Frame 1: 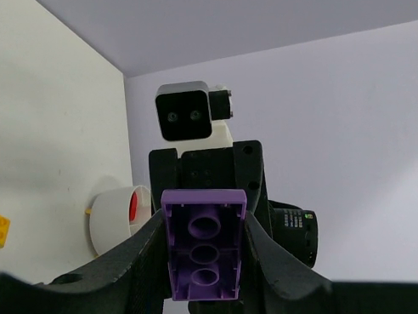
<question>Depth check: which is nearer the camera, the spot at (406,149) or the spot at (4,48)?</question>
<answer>Checking the spot at (406,149) against the spot at (4,48), the one with less depth is the spot at (4,48).</answer>
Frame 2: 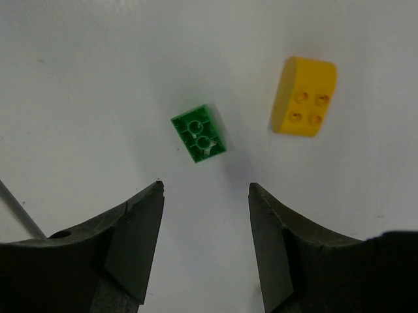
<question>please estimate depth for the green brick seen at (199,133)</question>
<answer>The range from the camera to the green brick seen at (199,133) is 8.7 inches.</answer>
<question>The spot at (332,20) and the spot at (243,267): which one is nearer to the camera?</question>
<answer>Depth-wise, of the spot at (332,20) and the spot at (243,267), the nearer is the spot at (332,20).</answer>
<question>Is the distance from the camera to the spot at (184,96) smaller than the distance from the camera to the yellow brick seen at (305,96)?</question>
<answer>no</answer>
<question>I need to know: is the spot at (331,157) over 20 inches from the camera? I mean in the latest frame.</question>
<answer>no</answer>
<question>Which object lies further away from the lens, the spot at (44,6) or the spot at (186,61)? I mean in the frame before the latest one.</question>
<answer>Between the spot at (44,6) and the spot at (186,61), the object deeper in the scene is the spot at (186,61).</answer>
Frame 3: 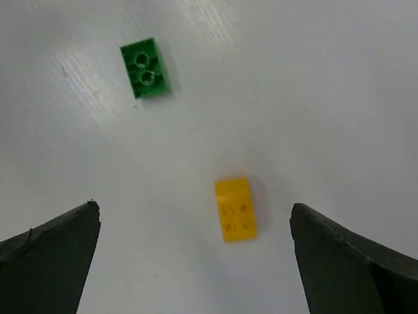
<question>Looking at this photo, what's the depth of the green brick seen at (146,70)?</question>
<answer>Measured from the camera, the green brick seen at (146,70) is 11.9 inches away.</answer>
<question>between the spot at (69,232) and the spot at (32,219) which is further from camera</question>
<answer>Depth comparison of the spot at (69,232) and the spot at (32,219): the farther is the spot at (32,219).</answer>
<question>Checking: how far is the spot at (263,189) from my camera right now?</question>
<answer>The distance between the camera and the spot at (263,189) comes out to 13.3 inches.</answer>
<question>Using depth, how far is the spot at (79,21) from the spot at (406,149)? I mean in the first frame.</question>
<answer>Straight-line distance, the spot at (79,21) to the spot at (406,149): 30.4 inches.</answer>
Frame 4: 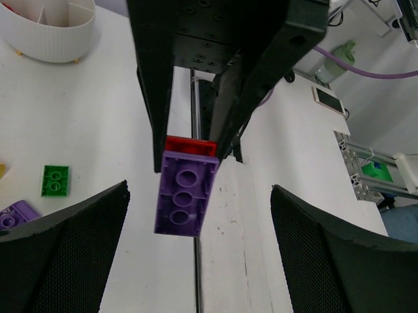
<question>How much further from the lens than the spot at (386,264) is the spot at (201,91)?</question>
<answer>Along the optical axis, the spot at (201,91) lies beyond the spot at (386,264) by 21.7 inches.</answer>
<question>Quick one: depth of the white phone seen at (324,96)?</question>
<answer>The depth at the white phone seen at (324,96) is 35.6 inches.</answer>
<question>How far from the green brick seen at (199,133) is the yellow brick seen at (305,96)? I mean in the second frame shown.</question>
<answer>In the real scene, the yellow brick seen at (305,96) and the green brick seen at (199,133) are separated by 3.5 inches, point to point.</answer>
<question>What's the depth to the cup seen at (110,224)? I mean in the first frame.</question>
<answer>The distance from the camera to the cup seen at (110,224) is 23.4 inches.</answer>
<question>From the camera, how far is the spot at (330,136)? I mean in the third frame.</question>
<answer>The depth of the spot at (330,136) is 12.8 inches.</answer>
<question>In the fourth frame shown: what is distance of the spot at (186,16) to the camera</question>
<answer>The image puts the spot at (186,16) at a depth of 4.8 inches.</answer>
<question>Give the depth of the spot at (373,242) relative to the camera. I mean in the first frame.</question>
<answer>The depth of the spot at (373,242) is 29.9 inches.</answer>
